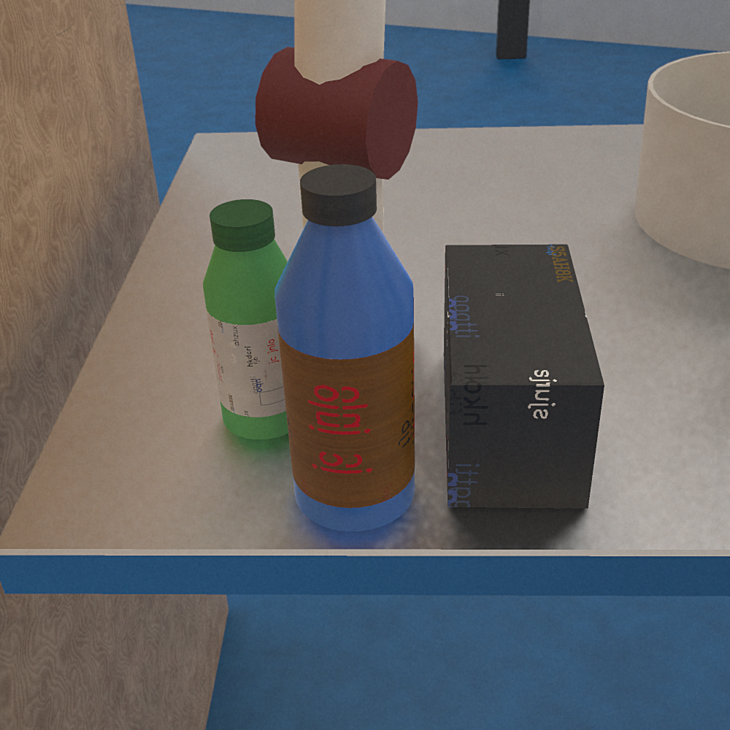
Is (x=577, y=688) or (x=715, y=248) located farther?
(x=577, y=688)

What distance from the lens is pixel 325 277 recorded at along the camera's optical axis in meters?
0.380

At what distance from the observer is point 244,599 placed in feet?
4.155

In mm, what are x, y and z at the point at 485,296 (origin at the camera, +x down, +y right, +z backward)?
(-34, 59, -474)

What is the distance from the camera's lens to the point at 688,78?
27.85 inches

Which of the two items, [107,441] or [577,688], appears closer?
[107,441]

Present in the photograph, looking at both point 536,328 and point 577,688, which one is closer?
point 536,328

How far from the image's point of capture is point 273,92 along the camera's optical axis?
18.77 inches

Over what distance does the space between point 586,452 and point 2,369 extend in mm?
343

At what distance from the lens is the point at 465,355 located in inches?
17.02

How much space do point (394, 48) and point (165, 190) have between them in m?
1.246

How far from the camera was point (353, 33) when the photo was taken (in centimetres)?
45.6

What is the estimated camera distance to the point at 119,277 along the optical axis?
2.609ft

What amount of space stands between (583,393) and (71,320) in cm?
40.7

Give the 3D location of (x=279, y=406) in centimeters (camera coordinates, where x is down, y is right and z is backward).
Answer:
(2.2, -4.4, -49.5)

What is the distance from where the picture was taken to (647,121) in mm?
655

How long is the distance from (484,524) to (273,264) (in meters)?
0.158
